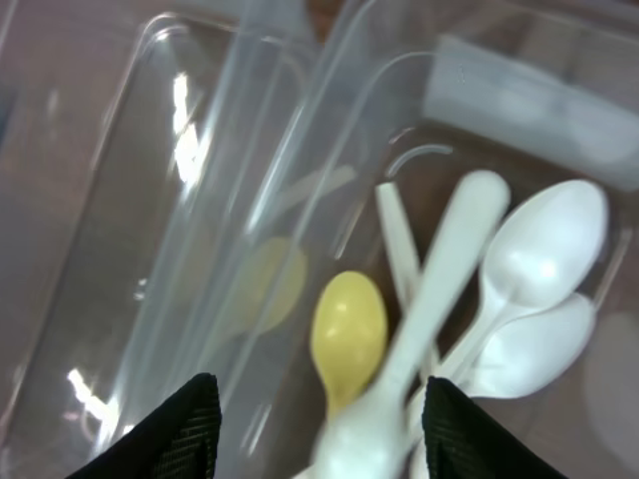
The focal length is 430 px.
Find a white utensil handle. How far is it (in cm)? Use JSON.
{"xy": [477, 206], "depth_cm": 19.0}
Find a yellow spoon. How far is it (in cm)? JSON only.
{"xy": [349, 319], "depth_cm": 19.1}
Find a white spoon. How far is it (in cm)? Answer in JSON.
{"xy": [361, 450], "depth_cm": 18.5}
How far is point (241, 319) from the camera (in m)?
0.218
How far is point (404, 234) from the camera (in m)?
0.201
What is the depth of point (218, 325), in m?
0.220
